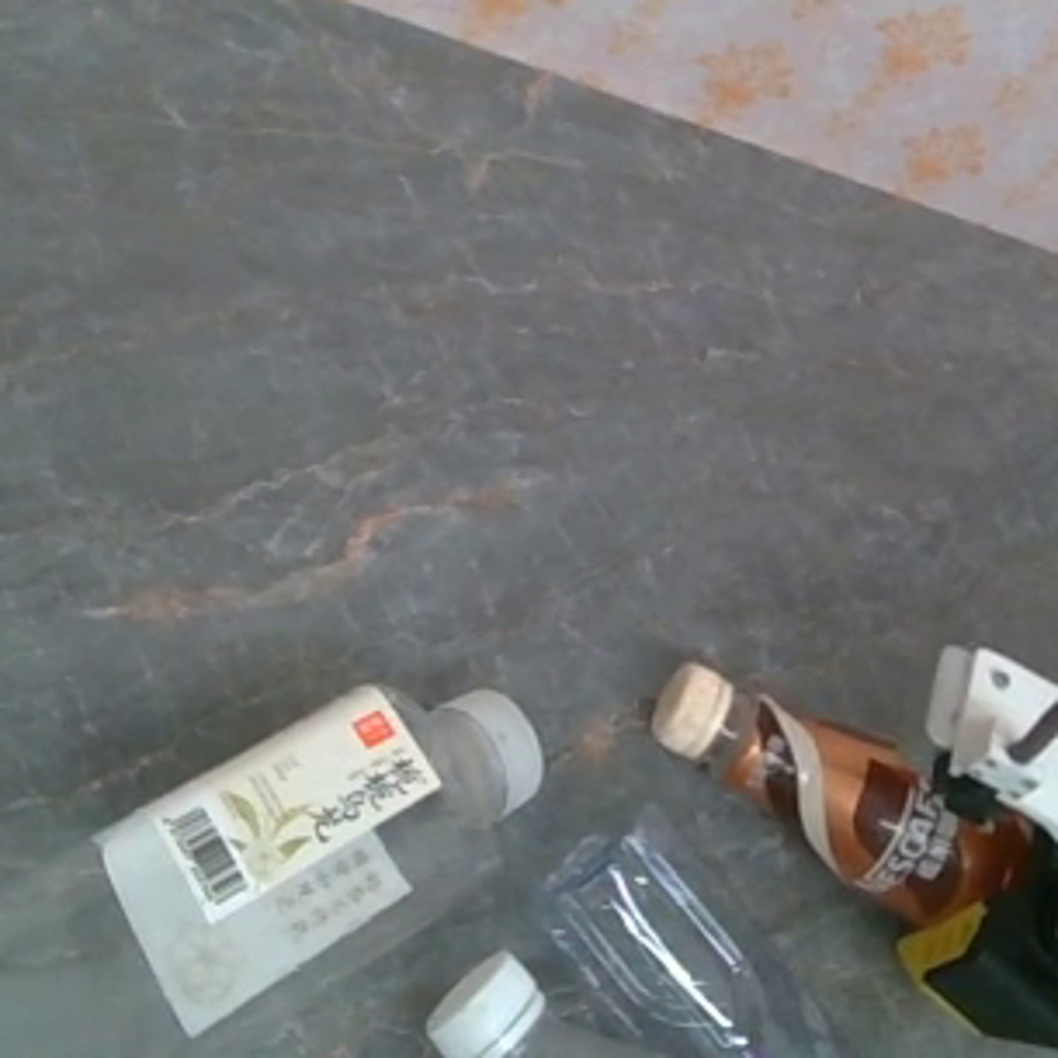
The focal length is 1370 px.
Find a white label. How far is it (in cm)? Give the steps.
Pixel: (244, 827)
Opposite edges: (180, 866), (407, 733)
Size in pixels = sqrt((407 - 180)**2 + (866 - 733)**2) = 263 px
Actual size ~ 7.6 cm
Depth = focal length * actual size / size in pixels = 1370 * 7.6 / 263 = 39.6 cm
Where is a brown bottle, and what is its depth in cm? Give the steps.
Pixel: (837, 785)
Opposite edges: (664, 695), (996, 890)
Size in pixels = sqrt((996 - 664)**2 + (890 - 695)**2) = 385 px
Actual size ~ 13.6 cm
Depth = focal length * actual size / size in pixels = 1370 * 13.6 / 385 = 48.4 cm
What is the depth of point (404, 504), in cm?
51.0
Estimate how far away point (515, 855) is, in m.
0.462
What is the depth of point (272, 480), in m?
0.484
